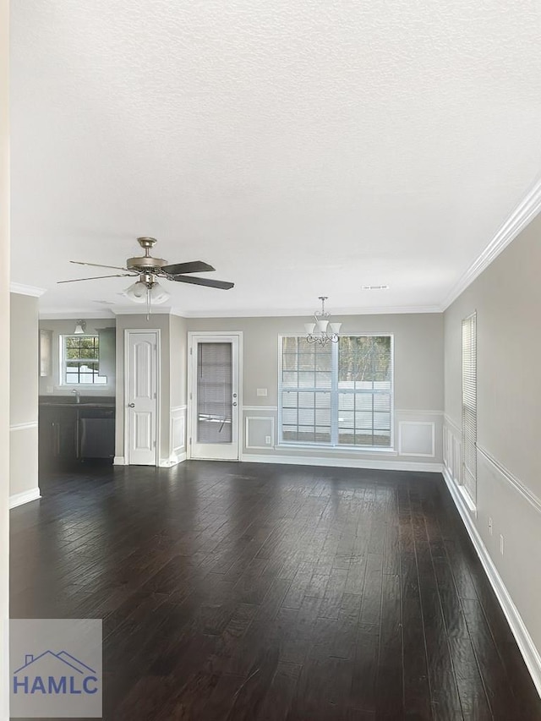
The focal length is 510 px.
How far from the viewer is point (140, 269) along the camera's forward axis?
11.2ft

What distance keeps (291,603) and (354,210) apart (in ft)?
8.39

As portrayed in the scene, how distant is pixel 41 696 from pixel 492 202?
344cm

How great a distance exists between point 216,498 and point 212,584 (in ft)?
8.20

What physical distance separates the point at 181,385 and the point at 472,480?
498 centimetres

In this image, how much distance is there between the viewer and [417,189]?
8.43 ft

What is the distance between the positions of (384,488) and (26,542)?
14.0ft

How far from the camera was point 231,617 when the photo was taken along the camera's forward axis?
10.4ft

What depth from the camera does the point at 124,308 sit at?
317 inches

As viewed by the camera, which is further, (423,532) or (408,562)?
(423,532)

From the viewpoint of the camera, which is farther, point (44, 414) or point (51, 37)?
point (44, 414)

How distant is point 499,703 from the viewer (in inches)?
93.3

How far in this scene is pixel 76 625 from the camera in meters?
3.06

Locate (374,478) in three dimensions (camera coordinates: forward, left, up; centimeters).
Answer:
(723, -148, -169)

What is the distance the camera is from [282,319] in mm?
8328

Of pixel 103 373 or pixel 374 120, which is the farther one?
pixel 103 373

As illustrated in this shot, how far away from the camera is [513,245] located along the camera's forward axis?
126 inches

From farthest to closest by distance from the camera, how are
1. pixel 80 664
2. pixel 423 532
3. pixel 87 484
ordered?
pixel 87 484 > pixel 423 532 > pixel 80 664

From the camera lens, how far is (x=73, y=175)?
2.40 metres

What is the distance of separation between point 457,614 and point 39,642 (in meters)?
2.54

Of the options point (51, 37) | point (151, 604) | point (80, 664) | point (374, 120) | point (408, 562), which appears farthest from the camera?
point (408, 562)

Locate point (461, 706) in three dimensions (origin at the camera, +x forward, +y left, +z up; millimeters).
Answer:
(2344, -888, -1603)

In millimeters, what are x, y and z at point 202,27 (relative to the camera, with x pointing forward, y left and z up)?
(1334, 180, 879)
